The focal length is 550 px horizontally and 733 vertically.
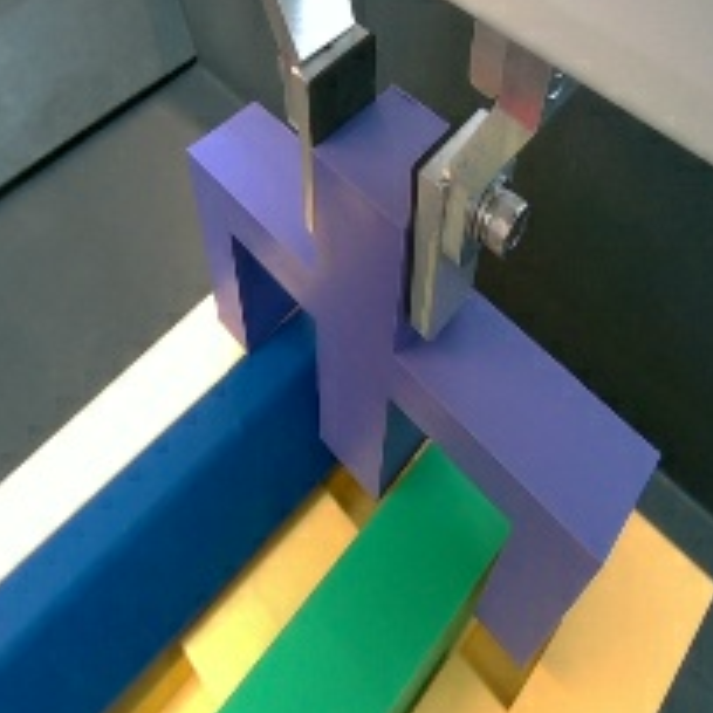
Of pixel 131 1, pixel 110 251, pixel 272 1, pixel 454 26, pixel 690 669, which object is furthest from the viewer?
pixel 131 1

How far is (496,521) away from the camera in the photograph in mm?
184

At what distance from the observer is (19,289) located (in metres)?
0.360

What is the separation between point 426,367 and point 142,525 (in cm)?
9.7

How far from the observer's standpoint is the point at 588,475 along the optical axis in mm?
131

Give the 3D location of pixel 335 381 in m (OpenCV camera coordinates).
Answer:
(-0.007, 0.006, 0.178)

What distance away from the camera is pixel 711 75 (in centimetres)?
6.3

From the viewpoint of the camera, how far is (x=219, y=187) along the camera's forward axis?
0.178m

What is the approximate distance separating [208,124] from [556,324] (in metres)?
0.289

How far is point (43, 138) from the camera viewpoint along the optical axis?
41.2cm

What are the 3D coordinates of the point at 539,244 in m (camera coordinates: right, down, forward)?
(0.097, -0.045, 0.292)

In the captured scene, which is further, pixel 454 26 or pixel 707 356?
pixel 454 26

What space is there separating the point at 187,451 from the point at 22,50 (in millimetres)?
355

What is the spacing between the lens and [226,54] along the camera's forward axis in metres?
0.434

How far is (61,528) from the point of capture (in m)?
0.173

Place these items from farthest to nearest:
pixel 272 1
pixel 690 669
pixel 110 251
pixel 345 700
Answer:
pixel 110 251
pixel 690 669
pixel 345 700
pixel 272 1

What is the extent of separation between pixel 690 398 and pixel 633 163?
8.7cm

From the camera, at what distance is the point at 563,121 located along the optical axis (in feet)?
0.861

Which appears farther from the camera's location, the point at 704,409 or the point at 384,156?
the point at 704,409

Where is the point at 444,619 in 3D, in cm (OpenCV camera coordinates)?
(2.7, 6.1, 16.9)

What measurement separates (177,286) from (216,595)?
0.630 ft

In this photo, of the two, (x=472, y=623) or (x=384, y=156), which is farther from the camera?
(x=472, y=623)

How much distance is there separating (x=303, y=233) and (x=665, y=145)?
166mm
